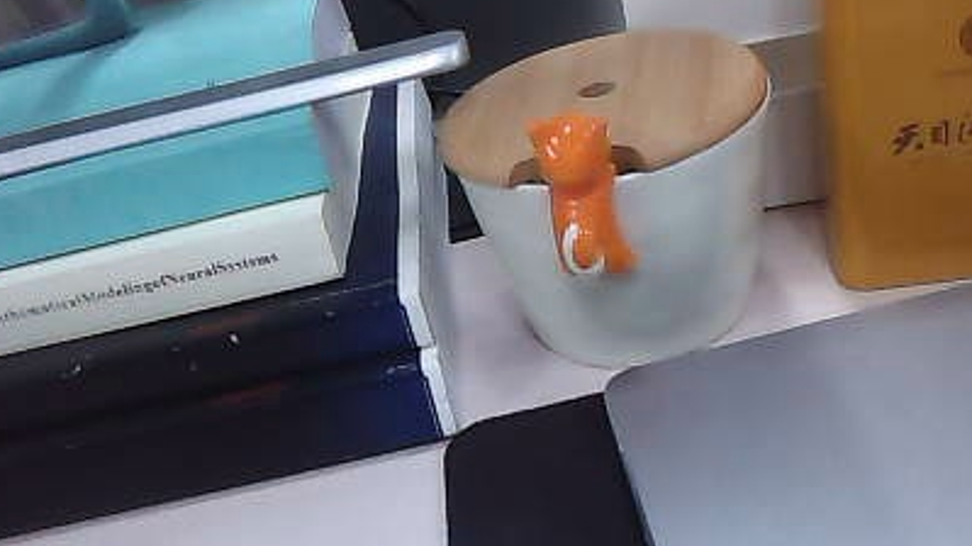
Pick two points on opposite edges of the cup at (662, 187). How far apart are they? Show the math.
Real size ≈ 8.7 cm
Edge pixels: (488, 237), (762, 159)
Apparent size = √((762 − 488)² + (237 − 159)²) = 285 px
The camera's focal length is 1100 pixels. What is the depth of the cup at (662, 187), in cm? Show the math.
Depth = focal length × real size / apparent size = 1100 × 8.7 / 285 = 33.6 cm
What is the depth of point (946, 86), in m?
0.33
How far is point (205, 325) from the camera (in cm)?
34.9
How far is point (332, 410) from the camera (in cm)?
34.7
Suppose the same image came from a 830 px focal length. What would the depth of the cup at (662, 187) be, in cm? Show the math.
Depth = focal length × real size / apparent size = 830 × 8.7 / 285 = 25.3 cm
